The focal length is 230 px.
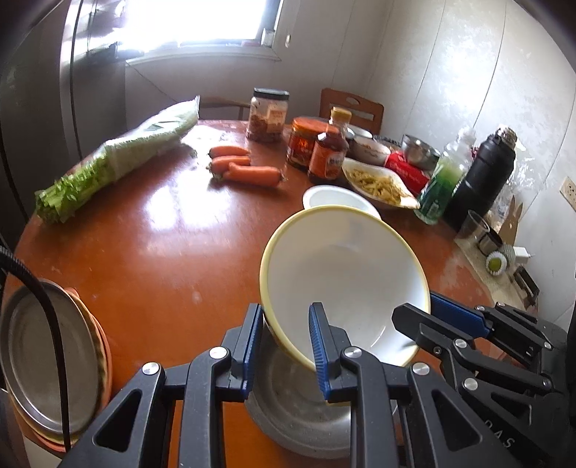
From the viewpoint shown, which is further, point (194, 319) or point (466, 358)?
point (194, 319)

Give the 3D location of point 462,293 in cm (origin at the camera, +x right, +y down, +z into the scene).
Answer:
(30.3, 9.6, 29.6)

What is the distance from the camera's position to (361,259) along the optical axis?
160 millimetres

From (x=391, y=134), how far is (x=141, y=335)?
4.694 ft

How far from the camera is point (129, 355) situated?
150 millimetres

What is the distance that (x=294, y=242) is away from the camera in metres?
0.14

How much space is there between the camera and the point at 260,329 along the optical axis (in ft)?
0.34

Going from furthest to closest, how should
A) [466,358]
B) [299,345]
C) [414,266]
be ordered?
[414,266], [299,345], [466,358]

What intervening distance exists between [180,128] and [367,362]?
0.53 meters

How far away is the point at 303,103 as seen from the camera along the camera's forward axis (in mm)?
1285

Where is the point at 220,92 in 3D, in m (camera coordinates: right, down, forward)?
(-0.396, -0.845, 1.109)

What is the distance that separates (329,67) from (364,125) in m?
0.45

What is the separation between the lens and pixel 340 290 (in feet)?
0.51

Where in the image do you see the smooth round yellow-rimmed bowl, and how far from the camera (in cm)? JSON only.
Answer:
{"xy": [346, 281], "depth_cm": 15.7}

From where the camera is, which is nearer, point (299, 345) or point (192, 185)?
point (299, 345)

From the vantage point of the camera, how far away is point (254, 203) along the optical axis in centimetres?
35.1

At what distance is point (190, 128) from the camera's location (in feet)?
1.51

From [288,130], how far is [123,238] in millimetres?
587
